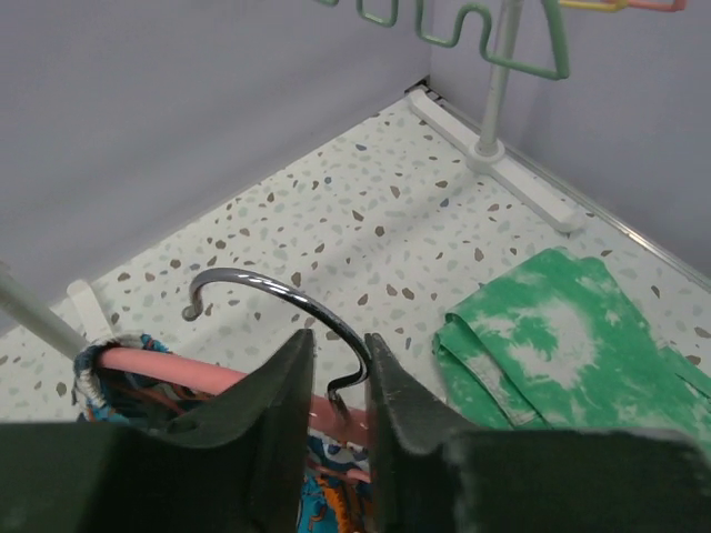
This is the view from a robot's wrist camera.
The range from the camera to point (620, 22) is 50.5 cm.
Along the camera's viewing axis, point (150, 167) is 61.0 cm out.
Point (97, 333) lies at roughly 57.1 cm from the camera.
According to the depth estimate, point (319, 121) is 74.8 cm from the camera.
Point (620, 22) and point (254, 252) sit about 55.1 cm from each other.
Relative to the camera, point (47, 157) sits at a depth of 51.9 cm.
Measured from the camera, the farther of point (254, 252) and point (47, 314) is point (254, 252).
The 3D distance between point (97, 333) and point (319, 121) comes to 47.5 cm.
